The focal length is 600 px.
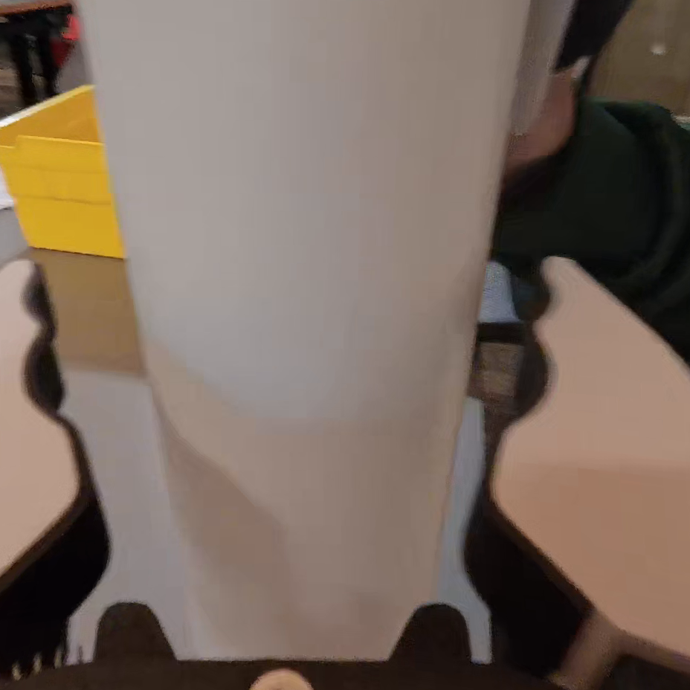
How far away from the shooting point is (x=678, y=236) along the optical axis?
33.7 cm

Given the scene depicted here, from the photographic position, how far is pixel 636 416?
0.089 meters

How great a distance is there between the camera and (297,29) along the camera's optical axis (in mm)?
74

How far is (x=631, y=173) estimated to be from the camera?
1.080 feet

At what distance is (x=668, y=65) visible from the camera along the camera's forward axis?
389.7 centimetres

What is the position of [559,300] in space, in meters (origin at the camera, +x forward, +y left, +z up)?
(0.112, -0.038, 0.009)

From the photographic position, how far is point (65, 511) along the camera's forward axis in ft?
0.229

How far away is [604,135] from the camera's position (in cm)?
31.8

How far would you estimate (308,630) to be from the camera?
14.4cm

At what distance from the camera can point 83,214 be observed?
458 mm

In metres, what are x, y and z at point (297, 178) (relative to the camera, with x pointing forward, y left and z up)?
(0.085, 0.007, 0.025)
